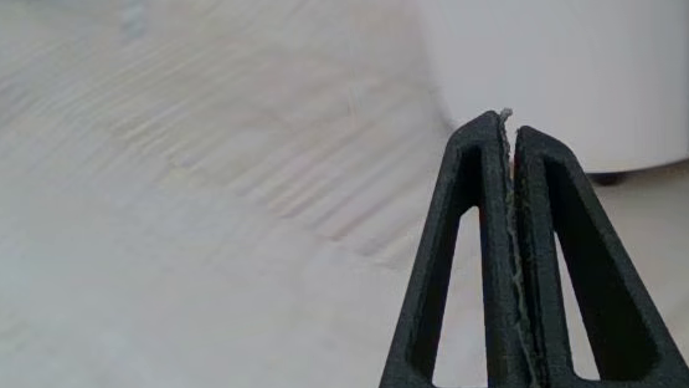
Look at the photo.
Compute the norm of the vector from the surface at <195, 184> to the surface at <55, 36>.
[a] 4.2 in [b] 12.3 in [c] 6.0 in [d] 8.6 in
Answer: b
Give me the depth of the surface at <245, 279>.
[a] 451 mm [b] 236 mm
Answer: a
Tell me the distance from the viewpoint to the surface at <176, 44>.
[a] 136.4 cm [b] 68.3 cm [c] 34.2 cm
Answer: b
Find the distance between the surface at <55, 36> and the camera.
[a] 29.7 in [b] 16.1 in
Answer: a
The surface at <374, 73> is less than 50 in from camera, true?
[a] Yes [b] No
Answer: a
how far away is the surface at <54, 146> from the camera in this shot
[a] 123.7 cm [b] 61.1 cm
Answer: b
